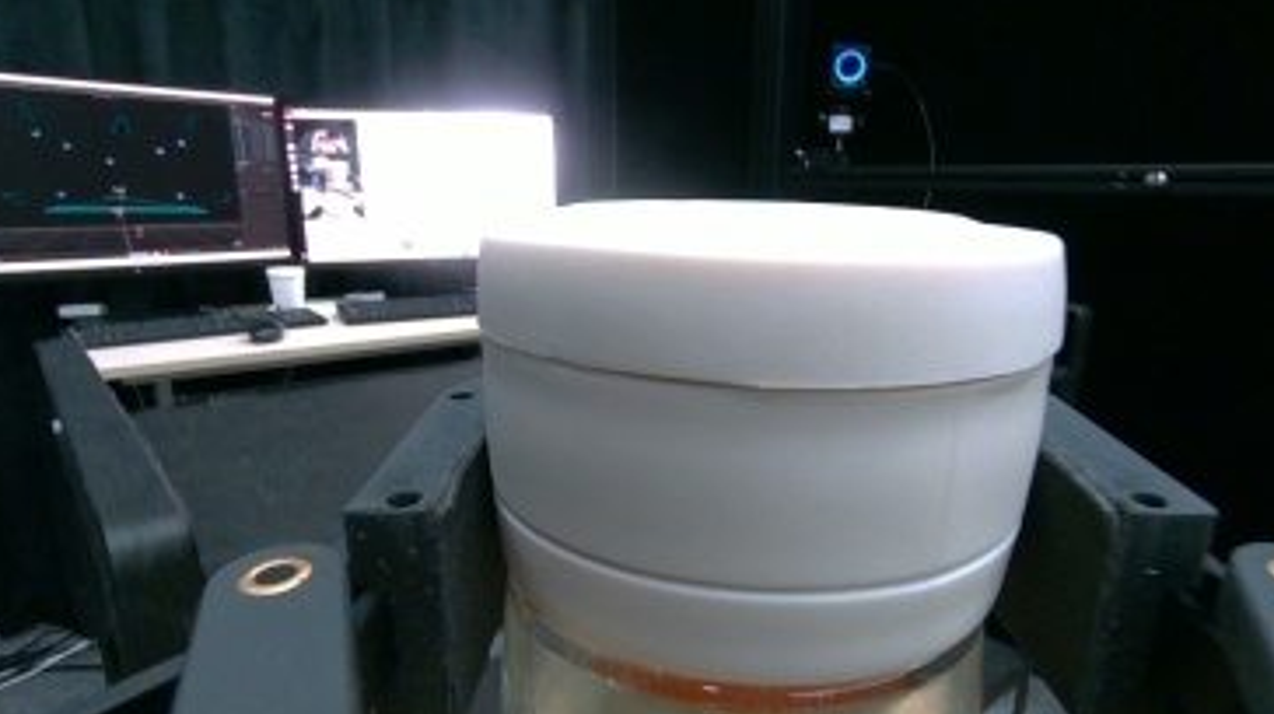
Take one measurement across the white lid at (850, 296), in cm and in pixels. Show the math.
Real size ≈ 5.2 cm
Edges: (480, 286), (1061, 303)
Size in pixels = √((1061 − 480)² + (303 − 286)²) = 581 px
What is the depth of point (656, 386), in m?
0.06
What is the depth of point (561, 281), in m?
0.06
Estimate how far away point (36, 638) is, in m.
1.78
